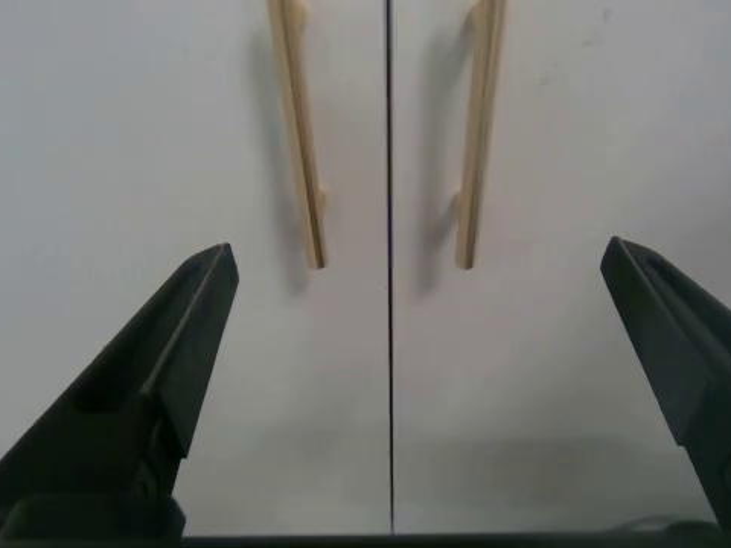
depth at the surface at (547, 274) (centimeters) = 25
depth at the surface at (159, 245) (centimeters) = 25
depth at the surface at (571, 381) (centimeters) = 32
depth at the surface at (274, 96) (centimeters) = 20
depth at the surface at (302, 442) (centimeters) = 38
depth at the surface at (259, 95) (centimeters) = 20
